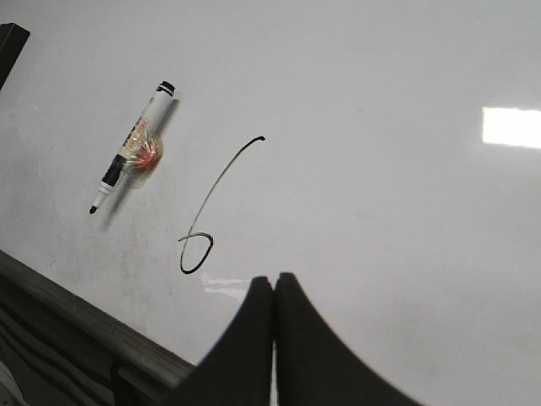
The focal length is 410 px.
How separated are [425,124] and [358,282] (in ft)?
0.374

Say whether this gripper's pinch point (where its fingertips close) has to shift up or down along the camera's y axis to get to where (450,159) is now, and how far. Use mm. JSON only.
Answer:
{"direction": "up", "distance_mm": 54}

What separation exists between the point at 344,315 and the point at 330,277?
0.026 m

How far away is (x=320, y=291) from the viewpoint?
0.270 meters

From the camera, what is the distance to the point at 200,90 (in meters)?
0.415

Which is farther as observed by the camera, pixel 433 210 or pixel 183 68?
pixel 183 68

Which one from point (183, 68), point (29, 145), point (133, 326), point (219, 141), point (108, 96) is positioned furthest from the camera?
point (29, 145)

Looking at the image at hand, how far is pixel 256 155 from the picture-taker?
34.2 cm

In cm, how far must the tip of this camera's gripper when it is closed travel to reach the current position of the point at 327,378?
5.1

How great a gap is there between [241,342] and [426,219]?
0.202 meters

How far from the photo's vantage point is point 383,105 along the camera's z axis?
301 mm

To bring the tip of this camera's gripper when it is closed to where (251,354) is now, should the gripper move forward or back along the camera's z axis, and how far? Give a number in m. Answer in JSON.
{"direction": "back", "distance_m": 0.042}

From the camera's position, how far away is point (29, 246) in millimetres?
466

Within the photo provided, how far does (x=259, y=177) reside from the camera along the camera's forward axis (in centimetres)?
33.2

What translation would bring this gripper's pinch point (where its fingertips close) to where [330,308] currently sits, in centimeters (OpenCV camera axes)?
(3.6, 4.1, 14.6)

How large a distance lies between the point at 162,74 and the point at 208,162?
0.505 ft

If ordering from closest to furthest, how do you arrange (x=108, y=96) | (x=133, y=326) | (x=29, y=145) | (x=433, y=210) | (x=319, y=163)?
(x=433, y=210), (x=319, y=163), (x=133, y=326), (x=108, y=96), (x=29, y=145)

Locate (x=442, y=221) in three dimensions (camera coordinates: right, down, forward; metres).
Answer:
(0.101, 0.016, 0.250)

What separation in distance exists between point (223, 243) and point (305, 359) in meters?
0.255

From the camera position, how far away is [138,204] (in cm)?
39.5

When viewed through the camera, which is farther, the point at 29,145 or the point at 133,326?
the point at 29,145

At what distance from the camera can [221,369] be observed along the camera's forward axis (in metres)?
0.071

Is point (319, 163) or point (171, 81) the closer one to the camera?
point (319, 163)

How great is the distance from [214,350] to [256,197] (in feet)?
0.816

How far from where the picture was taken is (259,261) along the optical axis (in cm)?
30.1

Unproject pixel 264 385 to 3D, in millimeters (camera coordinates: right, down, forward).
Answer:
(-2, 31, 67)

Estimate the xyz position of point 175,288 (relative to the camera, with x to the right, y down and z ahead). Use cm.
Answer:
(-7.9, 7.5, 33.2)
